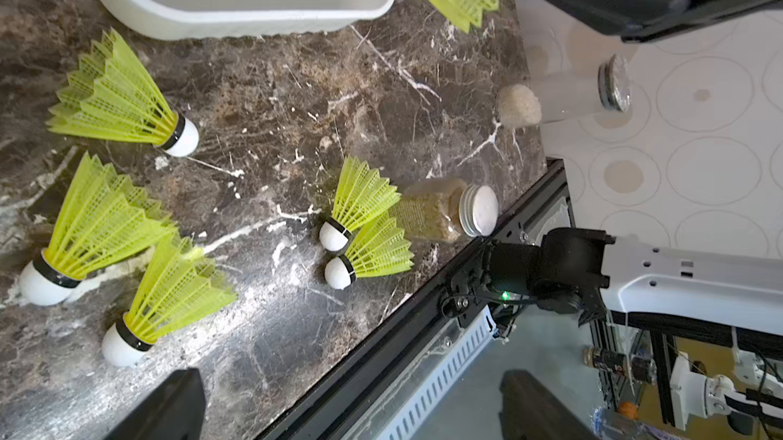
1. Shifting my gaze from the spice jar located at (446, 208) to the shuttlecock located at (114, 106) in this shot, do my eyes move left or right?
left
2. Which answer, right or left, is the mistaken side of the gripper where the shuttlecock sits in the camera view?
right
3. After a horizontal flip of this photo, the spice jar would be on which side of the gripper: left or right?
left
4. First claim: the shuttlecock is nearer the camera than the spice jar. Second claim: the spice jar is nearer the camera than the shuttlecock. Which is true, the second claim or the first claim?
the first claim
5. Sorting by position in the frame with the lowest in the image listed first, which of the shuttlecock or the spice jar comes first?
the spice jar
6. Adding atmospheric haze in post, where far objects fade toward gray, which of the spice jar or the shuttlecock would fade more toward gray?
the spice jar
